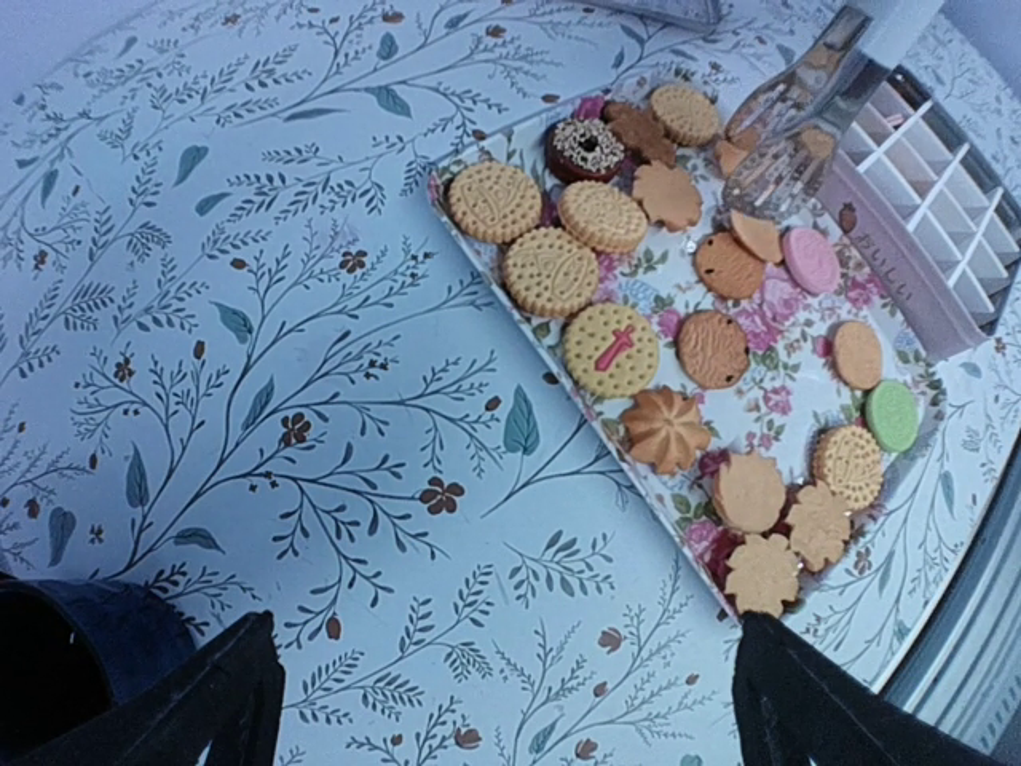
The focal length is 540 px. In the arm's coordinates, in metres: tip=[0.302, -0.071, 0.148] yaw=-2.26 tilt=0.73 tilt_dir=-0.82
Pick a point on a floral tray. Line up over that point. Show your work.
Floral tray: at (788, 398)
Going straight down, the gripper lands at: (472, 578)
Offset right in the picture ≈ 0.169 m
Offset up in the picture ≈ 0.085 m
Picture right, in the arm's axes = (cos(yaw), sin(yaw)) = (cos(-2.26), sin(-2.26)) = (-0.636, -0.772)
Picture up, in the arm's axes = (-sin(yaw), cos(yaw)) = (0.772, -0.636)
Move = offset right × picture right + offset up × picture up = 0.169 × (-0.636, -0.772) + 0.085 × (0.772, -0.636) = (-0.042, -0.185) m
New position = tip + move = (0.302, -0.071) + (-0.042, -0.185) = (0.260, -0.256) m
Length of the move = √((-0.042)² + (-0.185)²) = 0.190 m
Lined up before the move (within 0.02 m)? 0.190 ≥ 0.02, so no
